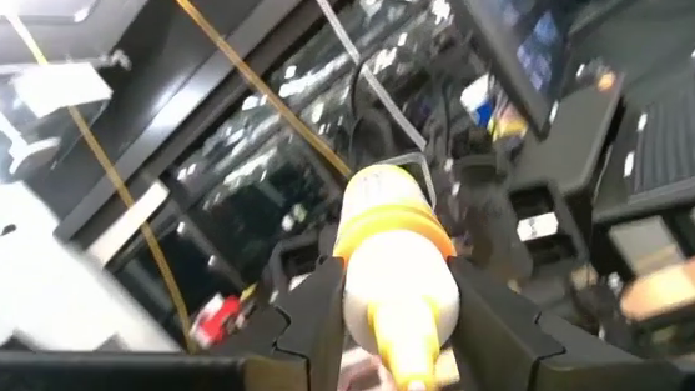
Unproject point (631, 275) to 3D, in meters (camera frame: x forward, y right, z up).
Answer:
(0.707, 0.512, -0.144)

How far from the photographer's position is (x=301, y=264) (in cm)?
27.8

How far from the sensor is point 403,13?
10.306 feet

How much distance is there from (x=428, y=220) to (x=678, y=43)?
12.122 feet

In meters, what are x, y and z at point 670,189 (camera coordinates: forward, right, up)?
(0.694, 0.570, 0.011)

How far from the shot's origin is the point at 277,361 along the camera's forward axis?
1.89 inches

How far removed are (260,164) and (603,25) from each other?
118.91 inches

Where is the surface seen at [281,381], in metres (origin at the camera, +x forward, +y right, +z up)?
(0.047, -0.008, -0.022)

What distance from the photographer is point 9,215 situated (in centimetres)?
408.7

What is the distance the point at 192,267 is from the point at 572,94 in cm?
396.7

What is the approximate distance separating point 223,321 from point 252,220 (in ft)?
4.858

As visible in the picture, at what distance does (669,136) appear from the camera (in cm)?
81.5

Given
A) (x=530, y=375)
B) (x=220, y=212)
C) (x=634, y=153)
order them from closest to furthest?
(x=530, y=375), (x=634, y=153), (x=220, y=212)

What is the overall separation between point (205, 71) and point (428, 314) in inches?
148.80

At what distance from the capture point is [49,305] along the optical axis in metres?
4.030

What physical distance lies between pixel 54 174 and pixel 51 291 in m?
1.194

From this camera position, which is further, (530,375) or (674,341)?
(674,341)

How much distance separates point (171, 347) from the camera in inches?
178.16

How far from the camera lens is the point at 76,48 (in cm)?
333.1

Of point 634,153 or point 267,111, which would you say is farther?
point 267,111

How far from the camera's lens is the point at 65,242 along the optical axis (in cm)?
431.5

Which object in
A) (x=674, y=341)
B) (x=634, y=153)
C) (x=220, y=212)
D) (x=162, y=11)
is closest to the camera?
(x=674, y=341)

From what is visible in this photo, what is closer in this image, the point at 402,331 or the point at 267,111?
the point at 402,331
